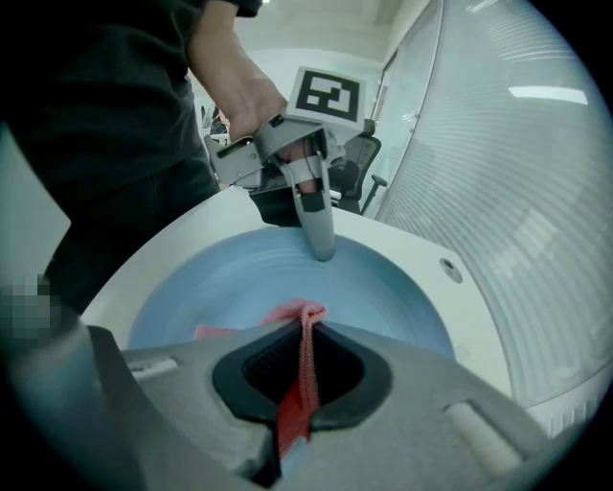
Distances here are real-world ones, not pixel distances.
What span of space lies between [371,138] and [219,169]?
53.86 inches

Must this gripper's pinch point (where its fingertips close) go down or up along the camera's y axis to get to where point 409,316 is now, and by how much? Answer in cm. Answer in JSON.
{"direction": "down", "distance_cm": 2.1}

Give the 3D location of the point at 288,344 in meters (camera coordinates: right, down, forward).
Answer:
(-0.011, 0.061, 0.077)

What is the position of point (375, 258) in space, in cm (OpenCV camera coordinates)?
(7.7, 1.6, 15.1)

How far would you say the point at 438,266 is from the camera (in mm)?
221

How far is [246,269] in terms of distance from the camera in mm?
135

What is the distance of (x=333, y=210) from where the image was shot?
0.943 feet

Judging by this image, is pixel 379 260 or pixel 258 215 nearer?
pixel 379 260

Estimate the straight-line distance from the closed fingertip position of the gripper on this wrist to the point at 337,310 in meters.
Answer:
0.049

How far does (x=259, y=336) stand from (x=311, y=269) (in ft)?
0.316

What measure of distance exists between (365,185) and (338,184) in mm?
278

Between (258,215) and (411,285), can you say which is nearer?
(411,285)

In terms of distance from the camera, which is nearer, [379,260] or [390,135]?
[379,260]

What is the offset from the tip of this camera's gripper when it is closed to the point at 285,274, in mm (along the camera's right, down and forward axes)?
(-15, -21, 43)

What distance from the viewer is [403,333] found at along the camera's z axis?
11.6 cm

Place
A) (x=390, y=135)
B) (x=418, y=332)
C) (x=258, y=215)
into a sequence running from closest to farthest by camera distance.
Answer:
(x=418, y=332)
(x=258, y=215)
(x=390, y=135)

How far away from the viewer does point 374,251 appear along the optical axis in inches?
5.98

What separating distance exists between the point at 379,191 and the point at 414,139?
1.480 feet

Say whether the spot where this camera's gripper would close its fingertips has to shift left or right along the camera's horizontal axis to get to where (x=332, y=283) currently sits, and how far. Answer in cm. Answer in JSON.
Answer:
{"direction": "right", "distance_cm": 3.6}

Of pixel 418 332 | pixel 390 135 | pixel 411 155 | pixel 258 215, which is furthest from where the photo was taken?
pixel 390 135

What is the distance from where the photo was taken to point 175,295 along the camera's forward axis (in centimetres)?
8.8

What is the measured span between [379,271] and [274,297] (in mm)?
115

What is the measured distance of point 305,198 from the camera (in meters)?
0.123

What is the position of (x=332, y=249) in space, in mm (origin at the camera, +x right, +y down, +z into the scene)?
(28, 6, 153)

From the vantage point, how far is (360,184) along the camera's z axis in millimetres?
1183

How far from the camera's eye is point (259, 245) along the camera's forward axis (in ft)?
0.469

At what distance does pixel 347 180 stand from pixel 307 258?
1.234 m
